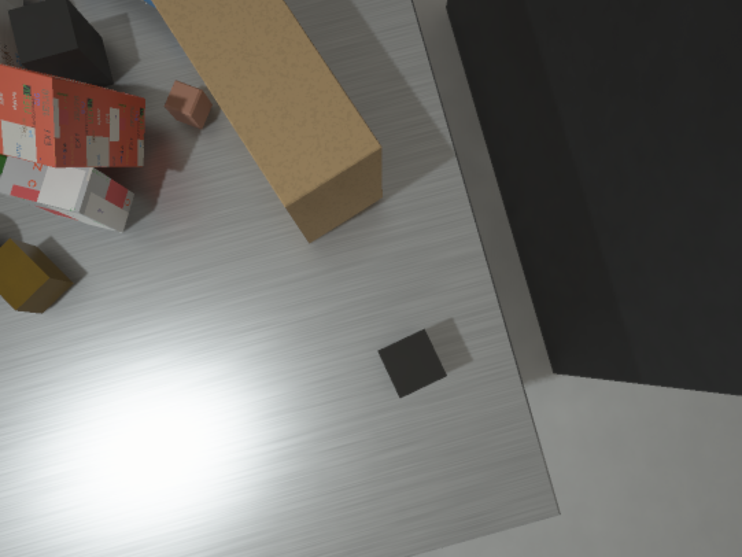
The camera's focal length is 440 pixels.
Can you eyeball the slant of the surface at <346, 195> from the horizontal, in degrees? Approximately 90 deg.
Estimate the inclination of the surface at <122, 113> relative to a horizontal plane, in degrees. Approximately 90 deg.
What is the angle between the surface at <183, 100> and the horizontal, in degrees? Approximately 0 deg.
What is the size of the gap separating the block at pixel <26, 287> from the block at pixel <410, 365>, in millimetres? Approximately 230 mm.
